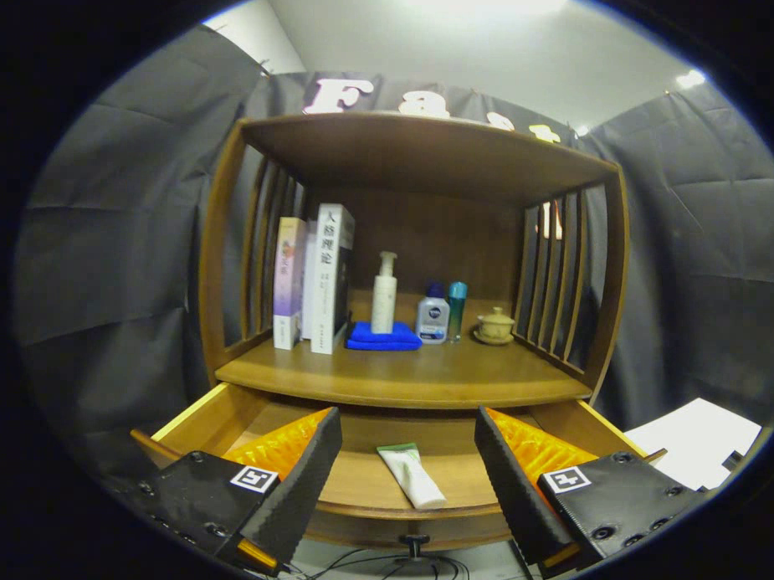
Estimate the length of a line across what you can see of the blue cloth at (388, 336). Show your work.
Physical size ~ 12.2 cm
Edges: (350, 335), (418, 337)
Apparent size = sqrt((418 - 350)**2 + (337 - 335)**2) = 68 px
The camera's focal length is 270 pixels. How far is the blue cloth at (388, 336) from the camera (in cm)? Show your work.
Distance = focal length * physical size / apparent size = 270 * 12.2 / 68 = 48.4 cm
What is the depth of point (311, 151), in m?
0.36
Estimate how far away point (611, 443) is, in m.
0.23
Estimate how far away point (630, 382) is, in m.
0.77
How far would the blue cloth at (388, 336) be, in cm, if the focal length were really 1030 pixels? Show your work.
Distance = focal length * physical size / apparent size = 1030 * 12.2 / 68 = 184.8 cm
